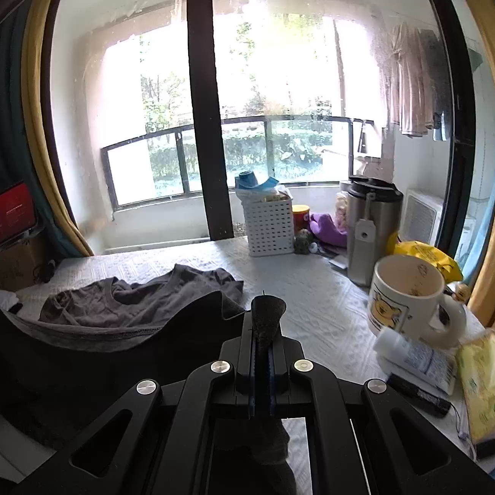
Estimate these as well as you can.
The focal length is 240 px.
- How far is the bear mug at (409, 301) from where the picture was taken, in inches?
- about 8.4 in
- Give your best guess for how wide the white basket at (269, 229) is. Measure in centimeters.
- about 9.3 cm
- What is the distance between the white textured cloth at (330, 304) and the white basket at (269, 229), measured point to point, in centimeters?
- about 19.4 cm
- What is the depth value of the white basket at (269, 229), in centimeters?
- about 45.3 cm
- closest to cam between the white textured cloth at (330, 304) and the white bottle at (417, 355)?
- the white bottle
